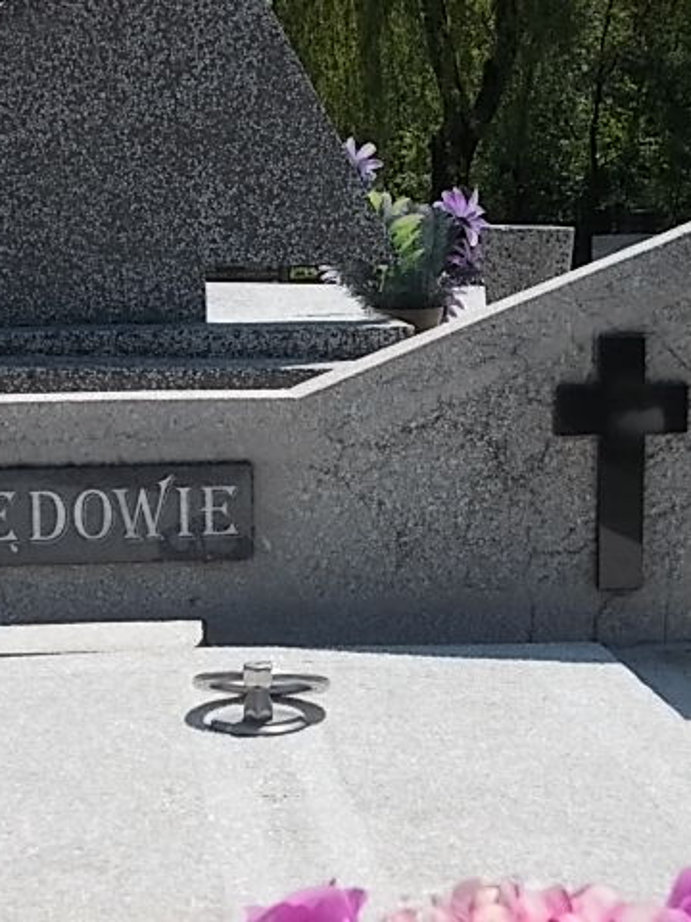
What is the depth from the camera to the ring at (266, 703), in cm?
195.0
